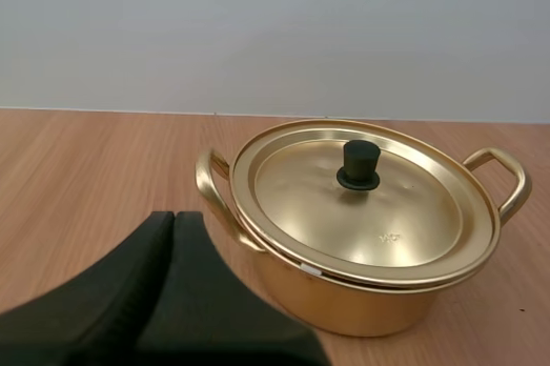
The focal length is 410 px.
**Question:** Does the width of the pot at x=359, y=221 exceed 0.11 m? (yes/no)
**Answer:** yes

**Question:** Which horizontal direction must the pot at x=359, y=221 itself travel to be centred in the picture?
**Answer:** left

